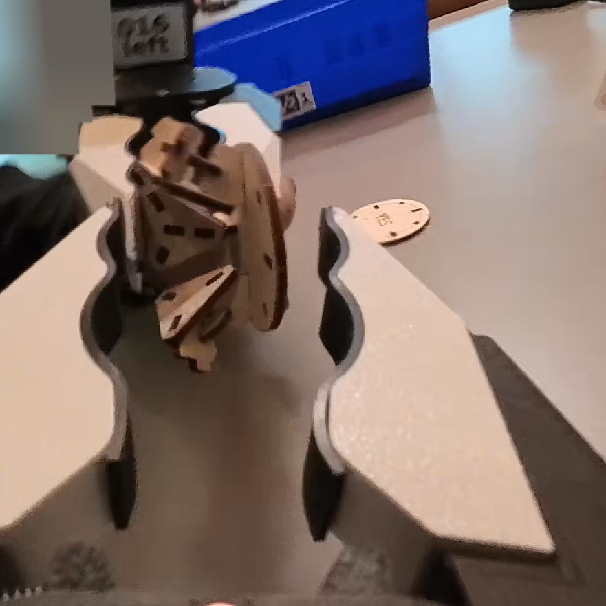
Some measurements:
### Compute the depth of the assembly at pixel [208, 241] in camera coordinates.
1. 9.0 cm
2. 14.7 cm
2. 14.7 cm

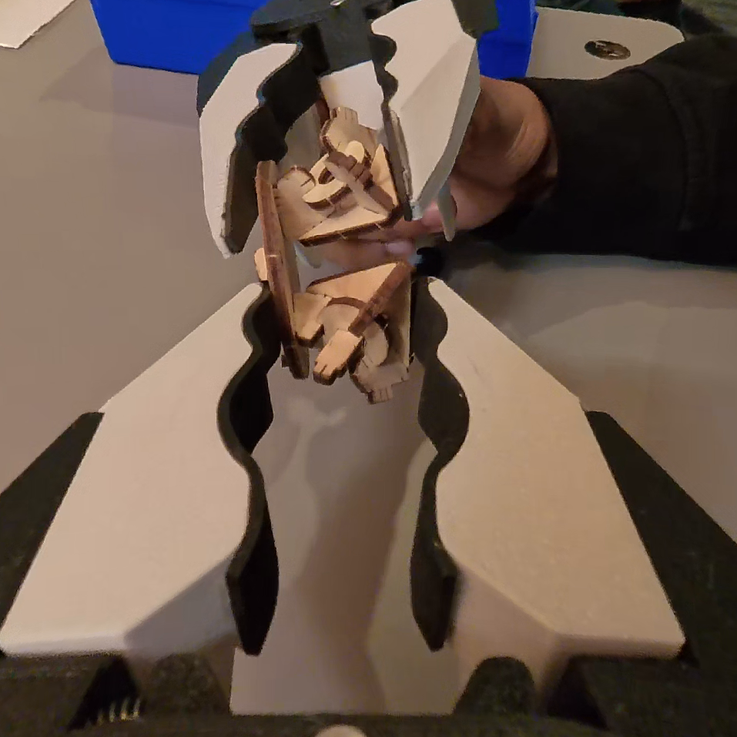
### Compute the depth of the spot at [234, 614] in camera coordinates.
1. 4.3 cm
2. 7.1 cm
2. 7.1 cm

